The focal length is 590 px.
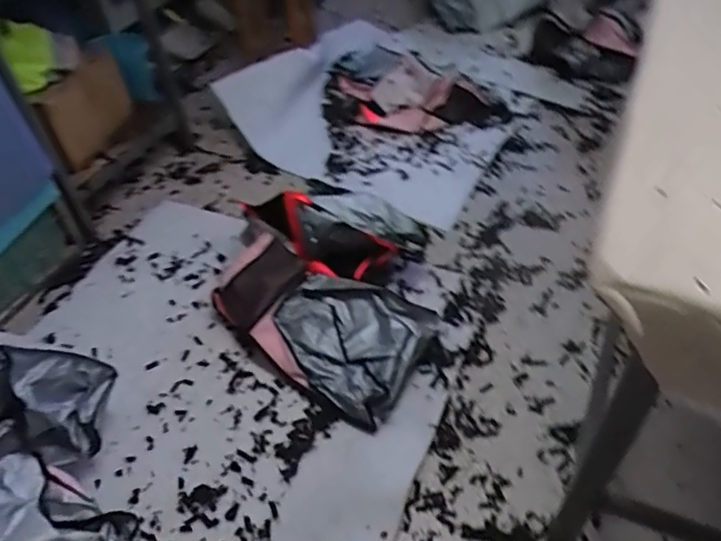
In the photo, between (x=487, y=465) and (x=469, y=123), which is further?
(x=469, y=123)

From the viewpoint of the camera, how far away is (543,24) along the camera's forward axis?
2.349 m

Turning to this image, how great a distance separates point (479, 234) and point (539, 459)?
677 millimetres

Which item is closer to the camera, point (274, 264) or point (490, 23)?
point (274, 264)

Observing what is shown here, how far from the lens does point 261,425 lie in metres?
1.295

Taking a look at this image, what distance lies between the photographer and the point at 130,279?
161.5 centimetres

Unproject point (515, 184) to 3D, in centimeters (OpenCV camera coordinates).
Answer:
(48.2, -26.9, 183.9)

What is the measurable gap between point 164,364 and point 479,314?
0.773m

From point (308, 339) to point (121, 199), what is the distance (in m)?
0.812

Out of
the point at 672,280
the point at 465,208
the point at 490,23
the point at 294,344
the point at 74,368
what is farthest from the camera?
the point at 490,23

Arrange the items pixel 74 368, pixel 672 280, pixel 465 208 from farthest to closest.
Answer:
pixel 465 208 > pixel 74 368 > pixel 672 280

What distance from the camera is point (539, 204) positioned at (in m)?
1.782

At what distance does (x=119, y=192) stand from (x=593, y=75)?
5.603ft

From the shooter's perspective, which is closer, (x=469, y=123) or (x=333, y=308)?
(x=333, y=308)

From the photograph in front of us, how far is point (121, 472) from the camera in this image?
122.6cm

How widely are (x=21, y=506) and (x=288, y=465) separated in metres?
0.496

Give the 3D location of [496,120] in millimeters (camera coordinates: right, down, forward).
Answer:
(473, -523, 2062)

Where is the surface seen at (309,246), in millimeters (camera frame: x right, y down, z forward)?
(-133, -63, 1537)

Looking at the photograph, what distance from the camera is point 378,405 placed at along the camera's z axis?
4.184 ft

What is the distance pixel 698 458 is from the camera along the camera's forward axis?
115.9 cm

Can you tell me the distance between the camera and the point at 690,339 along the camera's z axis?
0.591 meters

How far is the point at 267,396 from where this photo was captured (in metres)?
1.339

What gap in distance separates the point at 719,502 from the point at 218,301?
116.5cm
